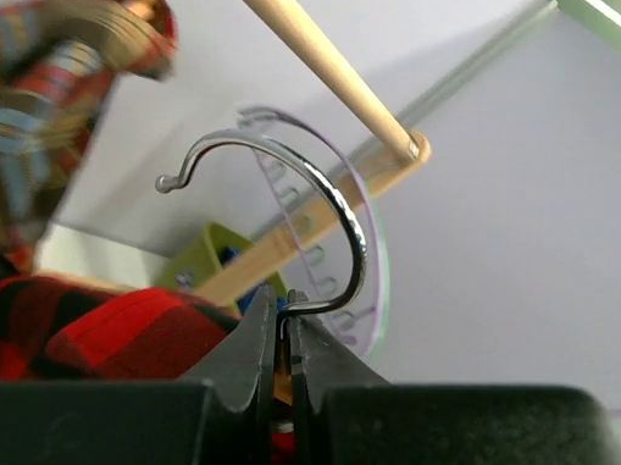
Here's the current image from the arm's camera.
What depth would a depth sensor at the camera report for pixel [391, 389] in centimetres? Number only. 3.8
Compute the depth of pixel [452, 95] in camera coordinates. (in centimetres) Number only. 101.0
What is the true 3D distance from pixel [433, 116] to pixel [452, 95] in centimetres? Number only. 5.5
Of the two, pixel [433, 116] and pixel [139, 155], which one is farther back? pixel [433, 116]
